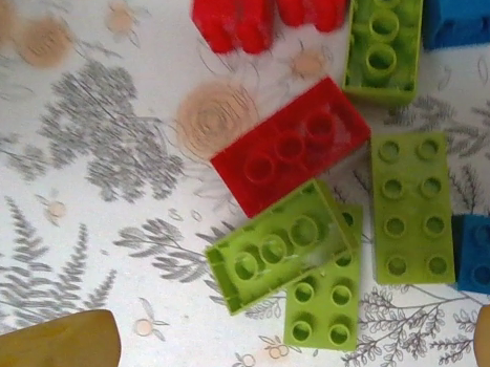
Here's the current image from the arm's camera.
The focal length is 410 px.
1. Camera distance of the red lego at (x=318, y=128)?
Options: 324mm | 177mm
177mm
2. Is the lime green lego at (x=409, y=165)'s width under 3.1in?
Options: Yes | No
Yes
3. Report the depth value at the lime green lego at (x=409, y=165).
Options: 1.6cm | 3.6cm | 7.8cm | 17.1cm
17.1cm
